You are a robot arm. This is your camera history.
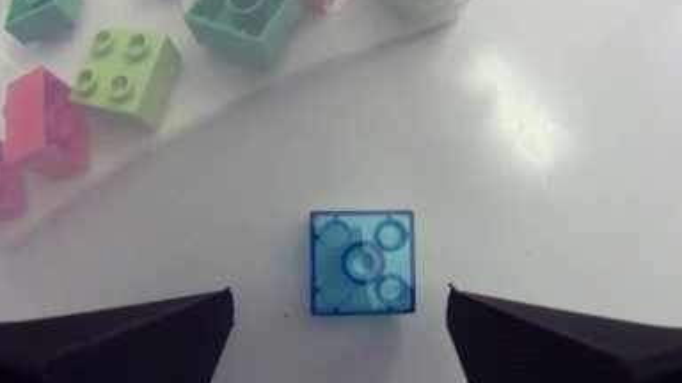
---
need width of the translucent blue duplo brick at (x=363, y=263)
About 3.1 centimeters
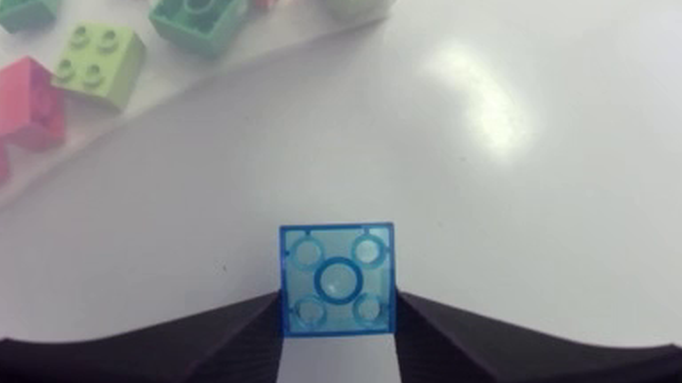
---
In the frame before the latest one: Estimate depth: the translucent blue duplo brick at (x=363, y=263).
About 11.6 centimeters
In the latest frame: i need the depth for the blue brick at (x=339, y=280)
About 10.5 centimeters
